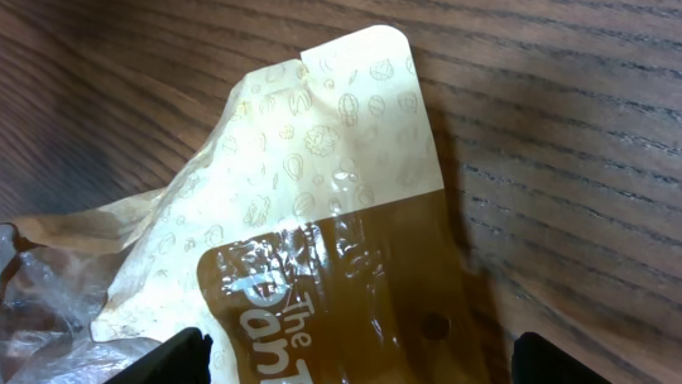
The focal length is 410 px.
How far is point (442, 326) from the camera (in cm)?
10.8
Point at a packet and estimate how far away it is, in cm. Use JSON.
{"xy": [292, 255], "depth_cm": 10.0}
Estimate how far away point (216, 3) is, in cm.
14.5
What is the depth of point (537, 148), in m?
0.110
